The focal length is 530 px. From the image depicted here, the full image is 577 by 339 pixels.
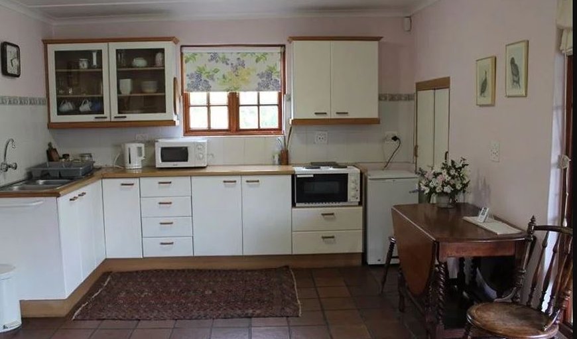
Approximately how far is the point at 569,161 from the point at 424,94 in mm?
2049

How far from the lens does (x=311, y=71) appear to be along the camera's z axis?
4691mm

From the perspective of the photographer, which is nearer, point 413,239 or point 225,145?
point 413,239

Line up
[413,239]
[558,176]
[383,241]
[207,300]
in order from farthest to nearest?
[383,241] → [207,300] → [413,239] → [558,176]

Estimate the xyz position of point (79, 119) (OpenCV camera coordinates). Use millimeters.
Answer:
(-1856, -447, 4734)

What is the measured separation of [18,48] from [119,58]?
822 millimetres

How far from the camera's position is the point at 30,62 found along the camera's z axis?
4.44 metres

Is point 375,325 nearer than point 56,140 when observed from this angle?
Yes

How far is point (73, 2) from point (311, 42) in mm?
1973

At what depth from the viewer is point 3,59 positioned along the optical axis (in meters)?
3.93

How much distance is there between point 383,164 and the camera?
16.7 ft

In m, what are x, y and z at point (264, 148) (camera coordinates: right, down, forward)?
(-0.22, -0.19, 5.06)

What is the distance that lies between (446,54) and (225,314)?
2.53 m

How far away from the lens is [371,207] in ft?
14.9

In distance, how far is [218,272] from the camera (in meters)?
4.50

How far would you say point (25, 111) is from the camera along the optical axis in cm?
432

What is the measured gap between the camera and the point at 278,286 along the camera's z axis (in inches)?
165

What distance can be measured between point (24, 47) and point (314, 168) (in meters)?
2.59

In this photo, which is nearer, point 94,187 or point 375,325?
point 375,325

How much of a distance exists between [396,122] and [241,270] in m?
2.00

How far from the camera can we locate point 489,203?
3.40m

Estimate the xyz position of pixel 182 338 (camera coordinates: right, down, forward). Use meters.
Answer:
(-0.66, 1.05, 3.31)

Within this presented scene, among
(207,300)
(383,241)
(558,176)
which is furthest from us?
(383,241)
